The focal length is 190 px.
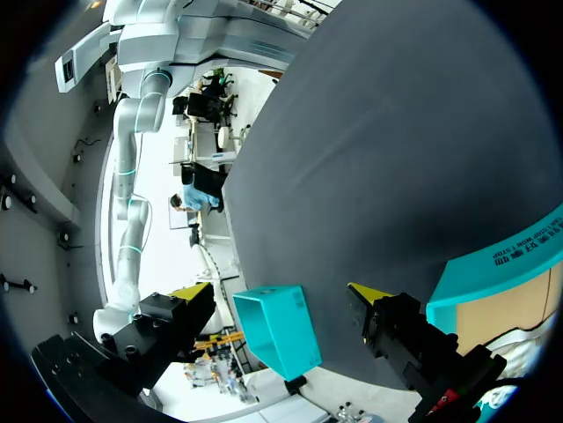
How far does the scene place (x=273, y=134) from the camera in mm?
597

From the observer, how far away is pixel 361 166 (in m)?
0.332

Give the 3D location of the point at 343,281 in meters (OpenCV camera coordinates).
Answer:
(0.149, 0.153, 0.400)

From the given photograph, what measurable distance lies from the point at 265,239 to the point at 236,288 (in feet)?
9.073

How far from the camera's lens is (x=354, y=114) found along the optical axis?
1.058 ft

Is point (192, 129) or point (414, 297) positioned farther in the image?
point (192, 129)

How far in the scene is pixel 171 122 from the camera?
348.1 cm

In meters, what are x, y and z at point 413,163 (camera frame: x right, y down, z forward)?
(0.219, -0.086, 0.239)

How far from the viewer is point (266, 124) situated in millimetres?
627

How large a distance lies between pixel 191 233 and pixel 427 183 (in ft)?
10.288

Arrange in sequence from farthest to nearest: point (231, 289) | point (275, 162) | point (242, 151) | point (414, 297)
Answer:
1. point (231, 289)
2. point (242, 151)
3. point (275, 162)
4. point (414, 297)

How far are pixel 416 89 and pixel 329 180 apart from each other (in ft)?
0.921

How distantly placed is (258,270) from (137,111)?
2.659 ft

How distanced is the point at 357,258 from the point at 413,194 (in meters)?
0.179

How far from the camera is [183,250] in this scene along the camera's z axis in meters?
2.839

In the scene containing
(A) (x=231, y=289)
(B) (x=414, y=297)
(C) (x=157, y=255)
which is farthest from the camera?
(A) (x=231, y=289)

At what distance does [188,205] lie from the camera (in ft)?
7.743

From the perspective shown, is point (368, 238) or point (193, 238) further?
point (193, 238)

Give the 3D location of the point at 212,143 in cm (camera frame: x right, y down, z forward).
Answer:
(-157.7, -169.4, 390.9)

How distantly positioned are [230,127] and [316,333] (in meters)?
3.794

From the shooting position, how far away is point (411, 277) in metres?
0.256

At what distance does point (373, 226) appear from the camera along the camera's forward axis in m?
0.325

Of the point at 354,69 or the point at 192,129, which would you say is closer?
the point at 354,69
